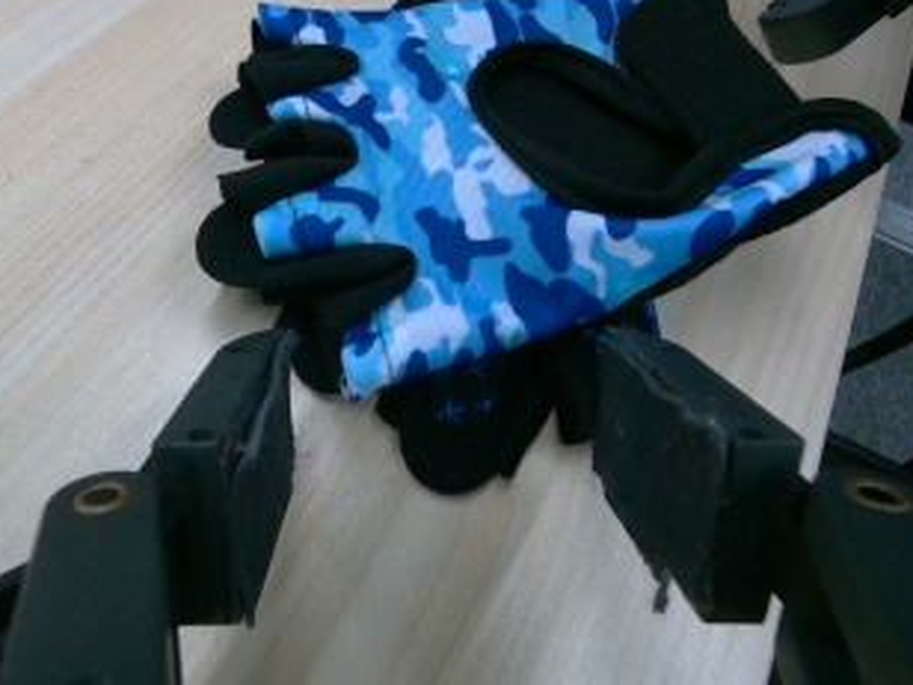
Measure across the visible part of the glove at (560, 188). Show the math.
Real size ~ 12.0 cm
Edges: (220, 208), (871, 171)
Apparent size = sqrt((871 - 220)**2 + (208 - 171)**2) = 652 px
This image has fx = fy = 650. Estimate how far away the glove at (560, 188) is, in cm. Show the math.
Depth = focal length * real size / apparent size = 650 * 12.0 / 652 = 12.0 cm
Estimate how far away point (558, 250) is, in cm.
10.9
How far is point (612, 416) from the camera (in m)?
0.09
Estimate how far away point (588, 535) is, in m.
0.12
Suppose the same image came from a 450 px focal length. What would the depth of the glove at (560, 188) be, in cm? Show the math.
Depth = focal length * real size / apparent size = 450 * 12.0 / 652 = 8.3 cm
